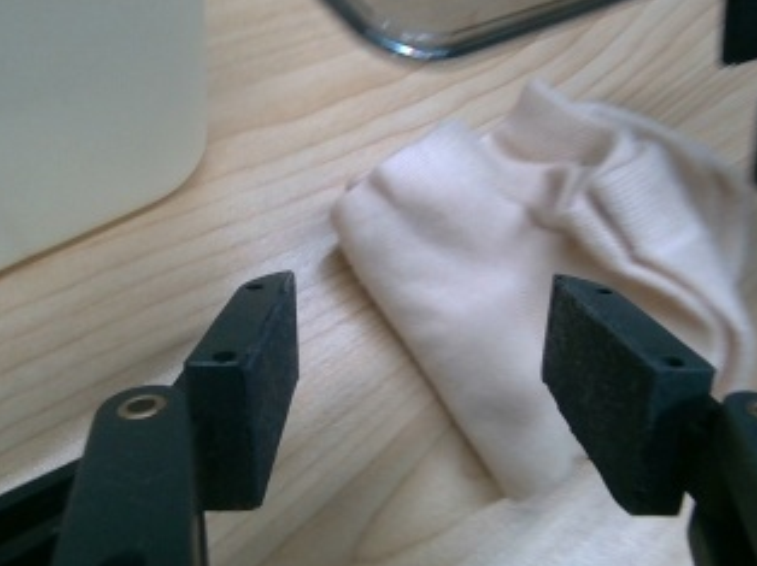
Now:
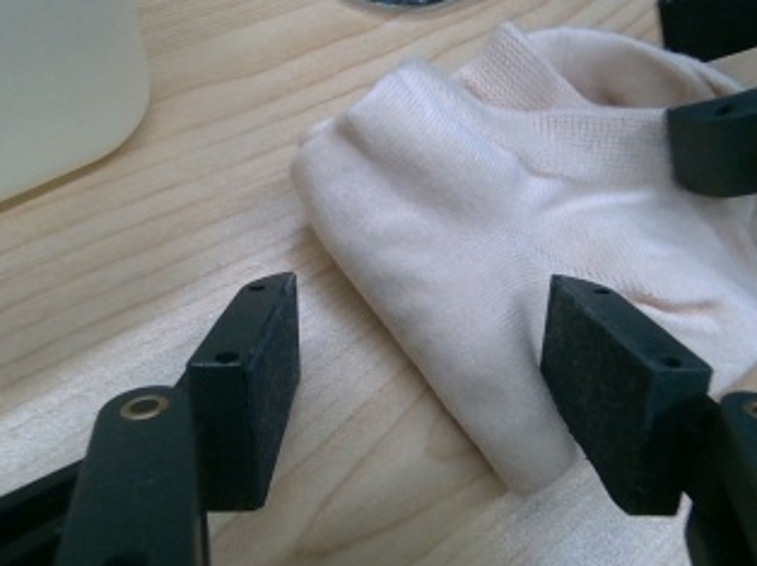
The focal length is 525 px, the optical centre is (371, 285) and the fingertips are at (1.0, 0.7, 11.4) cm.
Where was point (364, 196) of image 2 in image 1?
[390, 238]
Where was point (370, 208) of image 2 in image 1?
[395, 248]
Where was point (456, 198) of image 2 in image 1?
[469, 239]
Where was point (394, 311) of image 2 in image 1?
[414, 338]
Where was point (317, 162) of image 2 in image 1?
[350, 209]
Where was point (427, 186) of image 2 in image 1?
[444, 229]
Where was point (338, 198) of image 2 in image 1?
[368, 240]
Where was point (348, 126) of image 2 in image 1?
[377, 178]
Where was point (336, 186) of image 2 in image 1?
[366, 230]
